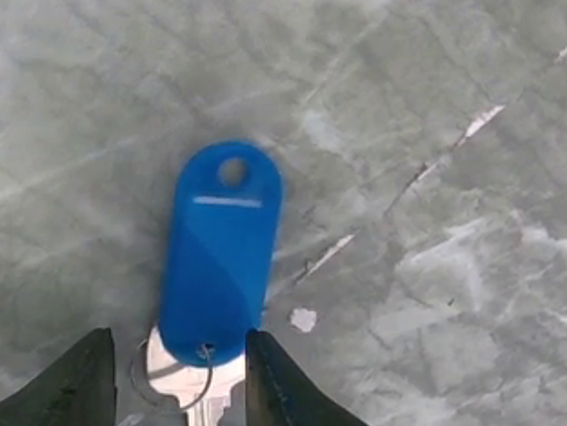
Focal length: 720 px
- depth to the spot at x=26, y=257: 5 inches.
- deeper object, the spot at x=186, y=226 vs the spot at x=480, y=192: The spot at x=480, y=192.
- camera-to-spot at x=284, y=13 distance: 5 inches.
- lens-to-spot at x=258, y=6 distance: 5 inches.
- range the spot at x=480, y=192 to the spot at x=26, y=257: 4 inches.
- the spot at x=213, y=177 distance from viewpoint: 6 inches.
